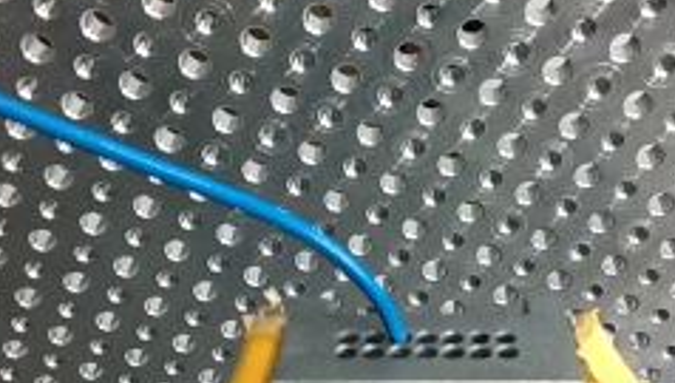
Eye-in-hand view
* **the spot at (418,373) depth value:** 11 cm
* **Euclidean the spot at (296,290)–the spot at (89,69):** 10 cm
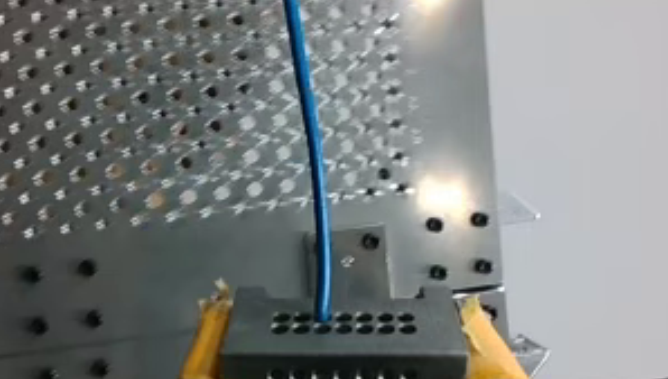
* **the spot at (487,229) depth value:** 43 cm
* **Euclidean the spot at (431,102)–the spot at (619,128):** 14 cm
